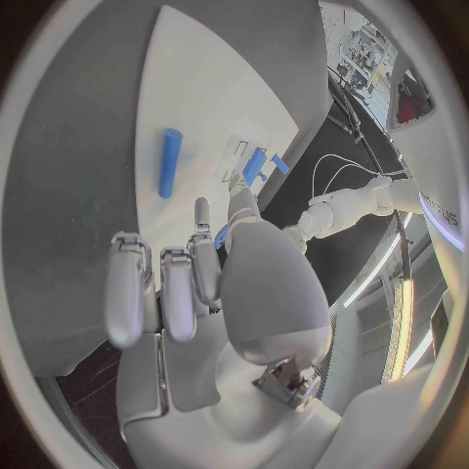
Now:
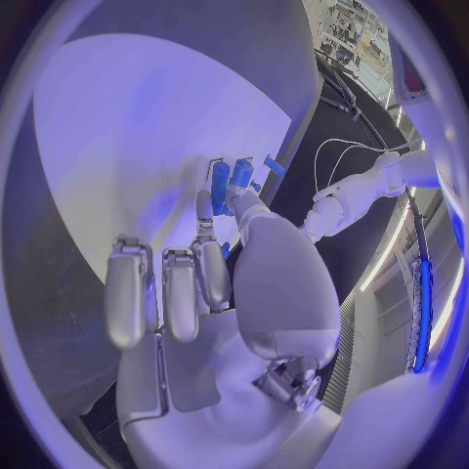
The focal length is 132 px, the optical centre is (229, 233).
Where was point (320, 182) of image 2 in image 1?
[317, 189]
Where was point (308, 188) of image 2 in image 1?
[306, 191]
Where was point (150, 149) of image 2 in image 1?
[211, 118]
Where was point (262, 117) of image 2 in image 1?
[277, 121]
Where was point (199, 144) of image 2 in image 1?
[236, 127]
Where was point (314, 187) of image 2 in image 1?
[311, 192]
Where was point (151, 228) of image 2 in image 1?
[190, 178]
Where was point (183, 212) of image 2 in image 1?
[211, 176]
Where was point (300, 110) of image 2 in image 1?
[308, 122]
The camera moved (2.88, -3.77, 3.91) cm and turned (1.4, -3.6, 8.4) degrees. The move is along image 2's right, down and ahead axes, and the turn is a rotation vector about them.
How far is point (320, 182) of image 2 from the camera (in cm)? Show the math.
Same point in image 1: (317, 189)
Lens distortion: too large to triangulate
Depth ≈ 59.7 cm
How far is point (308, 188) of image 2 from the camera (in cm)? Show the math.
Same point in image 1: (306, 191)
Lens distortion: too large to triangulate
Depth ≈ 64.4 cm
